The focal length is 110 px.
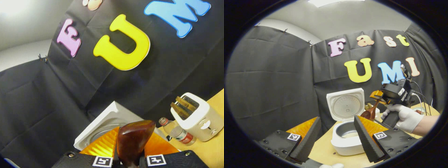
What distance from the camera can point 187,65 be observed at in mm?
473

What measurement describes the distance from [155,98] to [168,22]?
0.514m

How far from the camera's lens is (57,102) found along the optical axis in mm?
968

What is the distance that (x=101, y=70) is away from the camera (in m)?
0.754

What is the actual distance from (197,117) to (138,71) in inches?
17.72

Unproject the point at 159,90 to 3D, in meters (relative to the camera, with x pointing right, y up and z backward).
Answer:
(0.277, -0.045, -0.607)

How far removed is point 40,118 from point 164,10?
4.395 ft

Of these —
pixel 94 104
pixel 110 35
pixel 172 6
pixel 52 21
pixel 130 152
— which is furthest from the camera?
pixel 52 21

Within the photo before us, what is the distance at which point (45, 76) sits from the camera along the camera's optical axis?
3.449 ft

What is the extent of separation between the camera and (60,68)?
989 mm

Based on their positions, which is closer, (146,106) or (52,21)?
(146,106)

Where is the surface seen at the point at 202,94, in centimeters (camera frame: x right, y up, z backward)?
(51.6, -7.3, -47.3)

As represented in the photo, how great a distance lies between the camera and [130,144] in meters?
0.073

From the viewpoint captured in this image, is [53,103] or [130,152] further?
[53,103]

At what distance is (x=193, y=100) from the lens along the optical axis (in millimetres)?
317

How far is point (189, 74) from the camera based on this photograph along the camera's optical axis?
19.10 inches

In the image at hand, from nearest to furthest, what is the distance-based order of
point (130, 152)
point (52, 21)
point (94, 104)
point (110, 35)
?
point (130, 152) < point (110, 35) < point (94, 104) < point (52, 21)

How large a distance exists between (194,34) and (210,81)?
308 mm

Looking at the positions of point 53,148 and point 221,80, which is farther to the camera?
point 53,148

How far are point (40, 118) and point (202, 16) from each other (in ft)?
4.879

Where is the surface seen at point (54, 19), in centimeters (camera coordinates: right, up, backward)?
(-133.1, 153.6, -174.8)

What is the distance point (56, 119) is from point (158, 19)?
1.176m

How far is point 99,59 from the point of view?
28.93 inches
